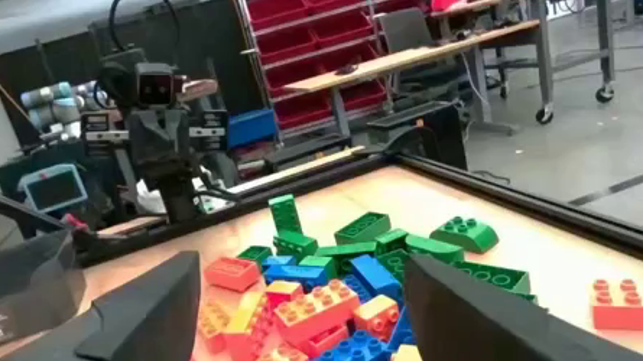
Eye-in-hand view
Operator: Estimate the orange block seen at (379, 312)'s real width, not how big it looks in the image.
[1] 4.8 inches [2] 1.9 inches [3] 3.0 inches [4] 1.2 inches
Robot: [4] 1.2 inches
